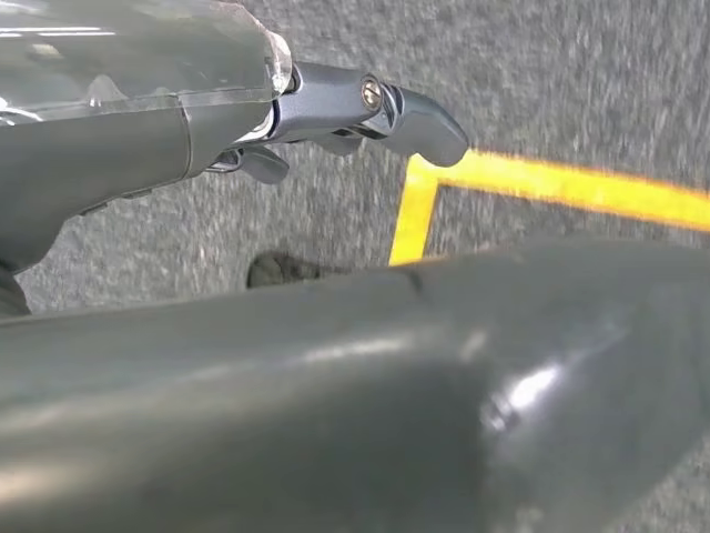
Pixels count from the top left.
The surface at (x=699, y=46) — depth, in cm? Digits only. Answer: 33.4
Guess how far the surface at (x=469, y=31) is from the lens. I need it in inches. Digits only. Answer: 14.5
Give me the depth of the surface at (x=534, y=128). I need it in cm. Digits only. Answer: 37.5
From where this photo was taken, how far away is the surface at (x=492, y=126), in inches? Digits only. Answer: 15.1
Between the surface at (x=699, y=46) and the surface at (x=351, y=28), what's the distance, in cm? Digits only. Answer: 25.2
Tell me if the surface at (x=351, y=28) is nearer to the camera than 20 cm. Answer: no
